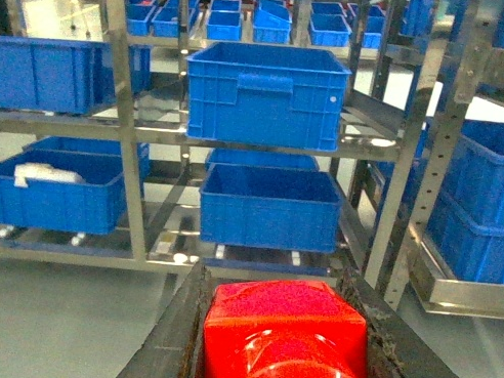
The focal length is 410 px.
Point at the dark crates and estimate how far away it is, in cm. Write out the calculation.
Position in the image: (264, 95)
Edge pixels: (188, 88), (342, 102)
Apparent span = sqrt((342 - 188)^2 + (102 - 88)^2) = 155 px
Actual span: about 30.4 cm
Depth = focal length * actual span / apparent span = 410 * 30.4 / 155 = 80.4 cm
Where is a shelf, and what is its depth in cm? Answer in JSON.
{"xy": [121, 126], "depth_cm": 94.8}
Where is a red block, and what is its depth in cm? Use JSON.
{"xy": [282, 341], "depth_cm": 7.3}
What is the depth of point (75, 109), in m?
1.015
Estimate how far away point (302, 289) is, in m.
0.086
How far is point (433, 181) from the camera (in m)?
1.002
